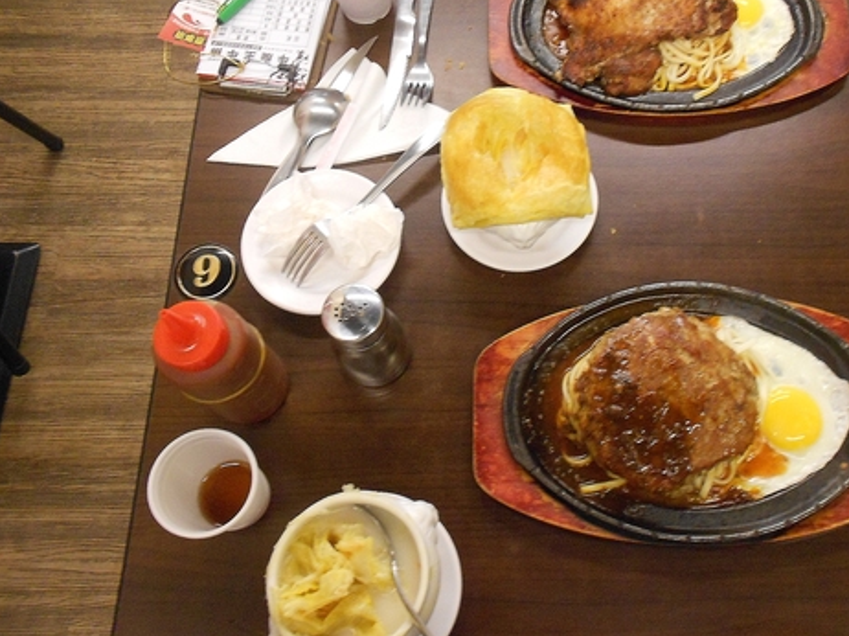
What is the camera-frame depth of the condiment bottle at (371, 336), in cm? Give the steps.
Edge pixels: (341, 286), (390, 383)
Physical span parallel to the image plane: about 8.3 cm
Apparent span = sqrt((390 - 341)^2 + (383 - 286)^2) = 109 px
Focal length: about 830 px
Distance from the camera = focal length * physical span / apparent span = 830 * 8.3 / 109 = 63.2 cm
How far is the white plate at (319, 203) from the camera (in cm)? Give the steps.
Edge pixels: (239, 244), (401, 244)
Physical span parallel to the image plane: about 13.4 cm
Apparent span = 401 - 239 = 162 px
Distance from the camera = focal length * physical span / apparent span = 830 * 13.4 / 162 = 68.7 cm
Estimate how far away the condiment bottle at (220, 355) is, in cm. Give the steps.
Edge pixels: (160, 312), (279, 408)
Physical span parallel to the image plane: about 10.9 cm
Apparent span = sqrt((279 - 160)^2 + (408 - 312)^2) = 153 px
Distance from the camera = focal length * physical span / apparent span = 830 * 10.9 / 153 = 59.1 cm
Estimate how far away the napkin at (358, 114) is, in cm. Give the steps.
Edge pixels: (208, 160), (448, 112)
Physical span parallel to the image plane: about 22.4 cm
Apparent span = sqrt((448 - 208)^2 + (160 - 112)^2) = 245 px
Distance from the camera = focal length * physical span / apparent span = 830 * 22.4 / 245 = 75.9 cm
